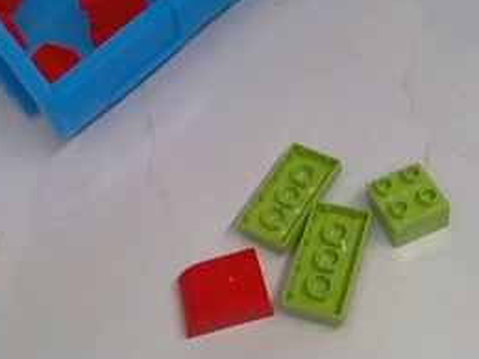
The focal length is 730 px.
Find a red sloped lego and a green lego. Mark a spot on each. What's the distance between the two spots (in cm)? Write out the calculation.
Red sloped lego: at (222, 289), depth: about 37.4 cm
Green lego: at (330, 252), depth: about 38.2 cm
Offset across the image: about 6.0 cm
Depth offset = 38.2 - 37.4 = 0.8 cm
Straight-line distance = sqrt(offset across the image^2 + depth offset^2) = sqrt(6.0^2 + 0.8^2) = 6.1 cm
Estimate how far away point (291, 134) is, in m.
0.45
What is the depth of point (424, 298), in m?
0.36
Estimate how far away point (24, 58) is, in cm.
44.0
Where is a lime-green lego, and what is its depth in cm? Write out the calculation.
Pixel: (272, 219)
Edges: (265, 181), (309, 208)
Apparent span = sqrt((309 - 265)^2 + (208 - 181)^2) = 52 px
True span: about 3.0 cm
Distance = focal length * true span / apparent span = 730 * 3.0 / 52 = 42.1 cm
